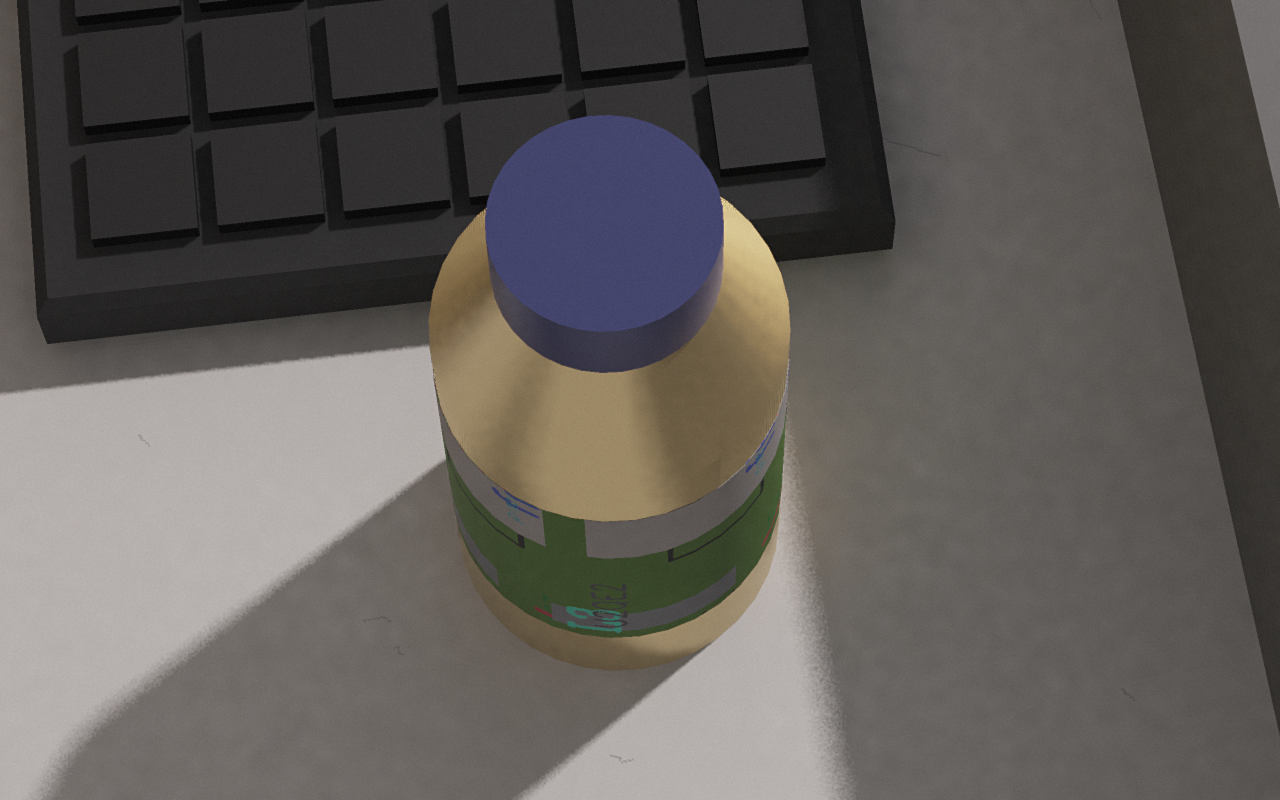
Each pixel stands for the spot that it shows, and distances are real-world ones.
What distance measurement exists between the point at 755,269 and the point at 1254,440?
8.9 cm

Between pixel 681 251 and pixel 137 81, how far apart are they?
0.454ft

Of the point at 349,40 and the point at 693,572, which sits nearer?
the point at 693,572

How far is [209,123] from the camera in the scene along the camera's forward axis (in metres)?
0.59

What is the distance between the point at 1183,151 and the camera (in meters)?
0.58

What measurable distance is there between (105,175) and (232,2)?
0.114ft

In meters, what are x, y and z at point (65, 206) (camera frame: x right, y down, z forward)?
(-0.087, -0.029, 0.589)

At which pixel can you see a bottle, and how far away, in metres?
(612,397), 0.497 metres

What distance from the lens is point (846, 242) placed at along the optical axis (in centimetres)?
59.3

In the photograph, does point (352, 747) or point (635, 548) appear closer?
point (635, 548)

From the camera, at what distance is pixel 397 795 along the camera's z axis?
567 mm

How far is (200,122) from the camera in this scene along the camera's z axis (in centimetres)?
59.4

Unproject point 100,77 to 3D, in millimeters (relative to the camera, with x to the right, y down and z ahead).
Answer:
(-82, -49, 594)

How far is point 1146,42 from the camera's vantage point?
0.60 m

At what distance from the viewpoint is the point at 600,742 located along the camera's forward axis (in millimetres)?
570

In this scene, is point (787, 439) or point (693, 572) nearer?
point (693, 572)

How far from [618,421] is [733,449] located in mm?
19

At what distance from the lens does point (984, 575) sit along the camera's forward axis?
0.58m
